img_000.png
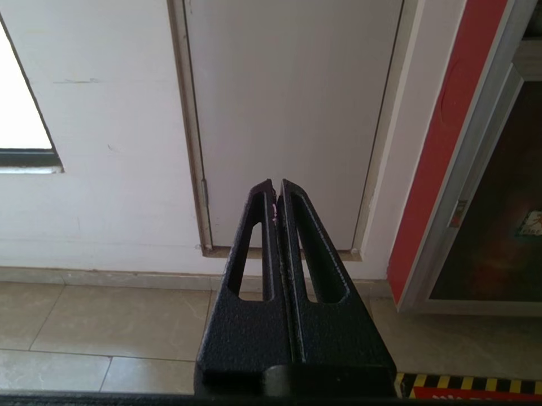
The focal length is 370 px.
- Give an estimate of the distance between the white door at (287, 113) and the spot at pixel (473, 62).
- Around 441 millimeters.
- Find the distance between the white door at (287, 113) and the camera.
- The camera is 1031 millimeters from the white door at (287, 113).
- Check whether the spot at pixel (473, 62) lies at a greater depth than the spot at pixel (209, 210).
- no
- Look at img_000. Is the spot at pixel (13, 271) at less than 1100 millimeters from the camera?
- no
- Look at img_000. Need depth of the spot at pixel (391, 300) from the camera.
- Around 1403 millimeters.
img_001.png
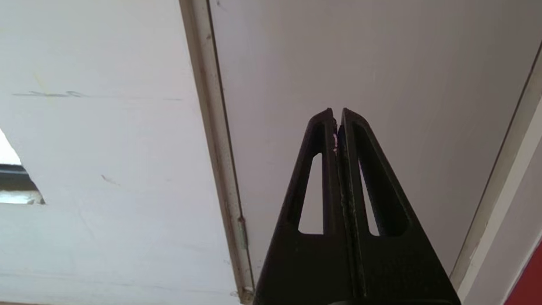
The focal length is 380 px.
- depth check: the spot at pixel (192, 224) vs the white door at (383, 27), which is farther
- The spot at pixel (192, 224) is the more distant one.
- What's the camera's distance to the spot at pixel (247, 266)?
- Around 1005 millimeters.
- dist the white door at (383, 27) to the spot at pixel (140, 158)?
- 512 millimeters
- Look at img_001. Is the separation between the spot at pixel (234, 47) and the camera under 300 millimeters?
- no
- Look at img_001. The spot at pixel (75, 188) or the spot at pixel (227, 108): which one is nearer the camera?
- Closer: the spot at pixel (227, 108)
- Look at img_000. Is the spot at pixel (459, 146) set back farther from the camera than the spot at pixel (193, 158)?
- no
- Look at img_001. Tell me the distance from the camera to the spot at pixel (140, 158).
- 766 millimeters or so.
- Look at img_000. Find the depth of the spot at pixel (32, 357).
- It's 1207 millimeters away.
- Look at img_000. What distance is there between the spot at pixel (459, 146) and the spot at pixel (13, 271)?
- About 1616 millimeters apart.
